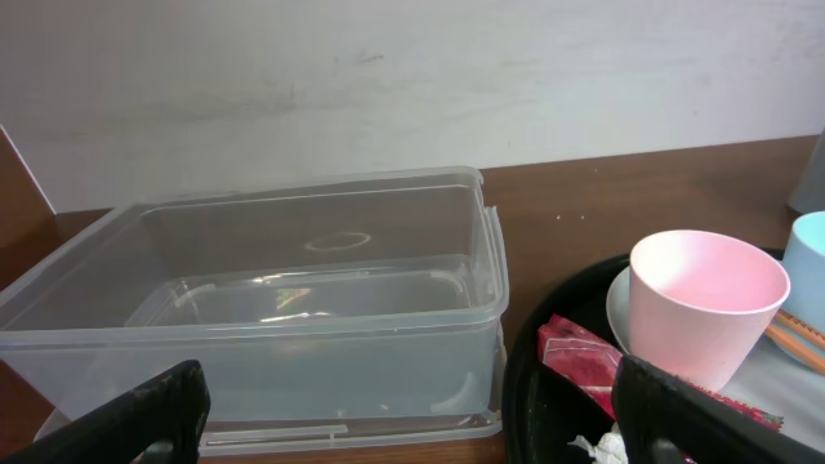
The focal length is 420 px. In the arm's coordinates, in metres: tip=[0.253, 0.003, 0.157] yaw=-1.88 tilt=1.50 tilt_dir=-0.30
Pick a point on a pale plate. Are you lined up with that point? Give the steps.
Pale plate: at (775, 384)
Spot straight below the gripper: below the picture
Gap right in the picture ≈ 0.218 m
Gap up in the picture ≈ 0.117 m
Picture right, in the arm's axes = (cos(yaw), sin(yaw)) = (cos(-1.88), sin(-1.88)) = (-0.304, -0.953)
Picture up, in the arm's axes = (-sin(yaw), cos(yaw)) = (0.953, -0.304)
Move = gap right * picture right + gap up * picture up = 0.218 * (-0.304, -0.953) + 0.117 * (0.953, -0.304) = (0.045, -0.243) m
Goal = tip + move = (0.253, 0.003) + (0.045, -0.243) = (0.298, -0.240) m
Length of the move = sqrt(0.045^2 + (-0.243)^2) = 0.247 m
Lined up (within 0.02 m)? 0.247 >= 0.02, so no
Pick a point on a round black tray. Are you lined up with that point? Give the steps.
Round black tray: at (551, 413)
Spot straight below the gripper: below the picture
Gap right in the picture ≈ 0.074 m
Gap up in the picture ≈ 0.108 m
Picture right, in the arm's axes = (cos(yaw), sin(yaw)) = (cos(-1.88), sin(-1.88)) = (-0.304, -0.953)
Picture up, in the arm's axes = (-sin(yaw), cos(yaw)) = (0.953, -0.304)
Move = gap right * picture right + gap up * picture up = 0.074 * (-0.304, -0.953) + 0.108 * (0.953, -0.304) = (0.080, -0.103) m
Goal = tip + move = (0.253, 0.003) + (0.080, -0.103) = (0.333, -0.100) m
Length of the move = sqrt(0.080^2 + (-0.103)^2) = 0.130 m
Lined up (within 0.02 m)? 0.130 >= 0.02, so no
